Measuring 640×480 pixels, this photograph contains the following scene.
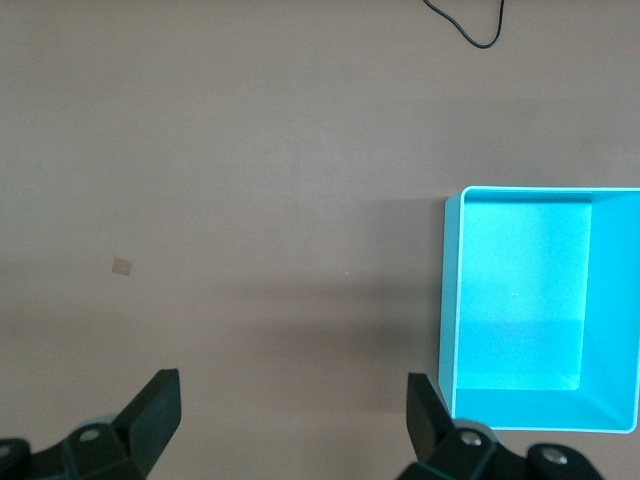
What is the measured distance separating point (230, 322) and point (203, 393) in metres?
0.126

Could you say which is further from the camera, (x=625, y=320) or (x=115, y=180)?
(x=115, y=180)

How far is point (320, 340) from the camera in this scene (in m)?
0.605

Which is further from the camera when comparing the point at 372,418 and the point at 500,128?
the point at 372,418

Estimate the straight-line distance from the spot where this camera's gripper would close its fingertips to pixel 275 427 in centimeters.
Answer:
51.8

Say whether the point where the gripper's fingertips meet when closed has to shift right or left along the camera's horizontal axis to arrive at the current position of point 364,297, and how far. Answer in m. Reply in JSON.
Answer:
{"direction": "right", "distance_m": 0.076}

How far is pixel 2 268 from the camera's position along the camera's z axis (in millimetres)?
610

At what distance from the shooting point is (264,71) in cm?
57.5

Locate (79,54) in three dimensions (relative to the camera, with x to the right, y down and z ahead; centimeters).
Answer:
(-36.8, -28.4, 58.1)

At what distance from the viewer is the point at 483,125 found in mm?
573

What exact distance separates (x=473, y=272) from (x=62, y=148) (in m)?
0.660

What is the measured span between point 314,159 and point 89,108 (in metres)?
0.354

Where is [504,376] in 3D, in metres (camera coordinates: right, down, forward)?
(0.284, 0.211, 0.599)

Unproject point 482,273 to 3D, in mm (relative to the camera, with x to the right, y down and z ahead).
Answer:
(244, 49, 587)

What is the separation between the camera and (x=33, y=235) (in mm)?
605

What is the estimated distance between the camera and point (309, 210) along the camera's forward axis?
59.0 centimetres

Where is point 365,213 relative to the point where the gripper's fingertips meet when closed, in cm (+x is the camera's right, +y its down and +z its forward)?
(7.6, -10.2, 42.4)

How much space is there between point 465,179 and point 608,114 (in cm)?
22.9

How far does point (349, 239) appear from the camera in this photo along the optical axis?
59.2 centimetres

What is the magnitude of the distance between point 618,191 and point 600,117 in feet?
0.507

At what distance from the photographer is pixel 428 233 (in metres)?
0.588

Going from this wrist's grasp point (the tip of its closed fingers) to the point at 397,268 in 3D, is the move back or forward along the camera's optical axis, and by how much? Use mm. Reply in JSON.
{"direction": "forward", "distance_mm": 429}

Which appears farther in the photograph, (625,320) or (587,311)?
(587,311)

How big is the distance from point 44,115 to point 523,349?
822mm

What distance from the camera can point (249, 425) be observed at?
62.0cm
